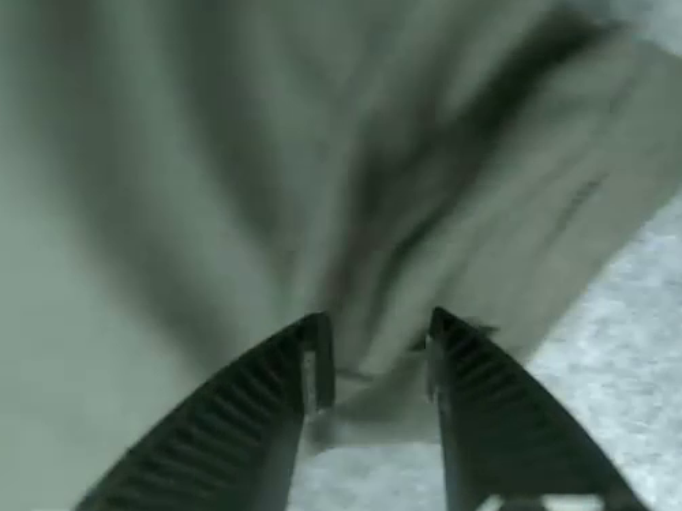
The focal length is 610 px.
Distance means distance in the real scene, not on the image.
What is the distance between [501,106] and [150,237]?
0.092 meters

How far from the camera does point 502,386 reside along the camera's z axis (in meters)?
0.107

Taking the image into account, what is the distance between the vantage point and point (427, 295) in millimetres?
153

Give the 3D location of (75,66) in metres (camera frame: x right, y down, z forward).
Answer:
(-0.060, -0.043, 0.140)

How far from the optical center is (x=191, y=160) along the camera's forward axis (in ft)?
0.492

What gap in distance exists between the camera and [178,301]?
16.9 cm

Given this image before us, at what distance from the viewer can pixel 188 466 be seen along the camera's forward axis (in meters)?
0.092

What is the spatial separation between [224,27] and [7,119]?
0.183 ft

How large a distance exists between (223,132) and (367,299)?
54mm

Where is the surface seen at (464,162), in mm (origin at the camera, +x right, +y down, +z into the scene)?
(28, -21, 139)

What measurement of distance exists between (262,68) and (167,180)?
0.037 m

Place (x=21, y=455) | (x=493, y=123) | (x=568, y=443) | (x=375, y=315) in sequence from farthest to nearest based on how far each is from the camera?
1. (x=21, y=455)
2. (x=375, y=315)
3. (x=493, y=123)
4. (x=568, y=443)

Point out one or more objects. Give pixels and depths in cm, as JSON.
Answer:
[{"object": "olive shirt", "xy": [274, 106], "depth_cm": 14.4}]

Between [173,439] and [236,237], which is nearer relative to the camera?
[173,439]

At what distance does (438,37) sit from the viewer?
0.132 m

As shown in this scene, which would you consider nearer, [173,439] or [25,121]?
[173,439]

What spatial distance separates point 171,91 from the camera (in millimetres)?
142

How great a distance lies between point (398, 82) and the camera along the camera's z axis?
0.139 metres
